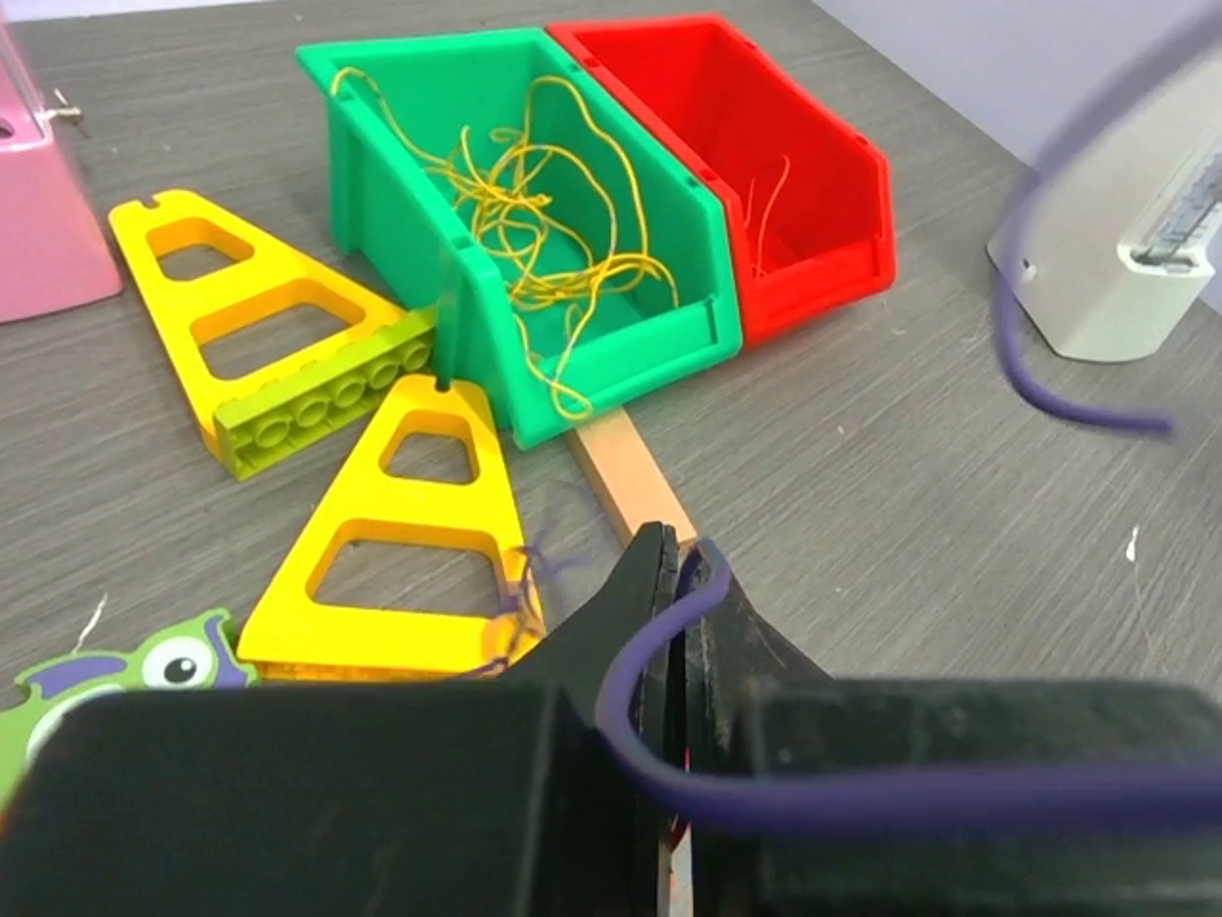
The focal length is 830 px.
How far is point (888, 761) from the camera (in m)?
0.033
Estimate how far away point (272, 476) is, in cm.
30.2
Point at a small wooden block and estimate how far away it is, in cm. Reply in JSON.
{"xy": [606, 440], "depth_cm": 34.3}
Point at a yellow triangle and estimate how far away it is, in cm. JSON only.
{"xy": [319, 640], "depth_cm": 25.6}
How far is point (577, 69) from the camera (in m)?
0.384
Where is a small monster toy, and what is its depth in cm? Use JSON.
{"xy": [184, 658], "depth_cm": 23.9}
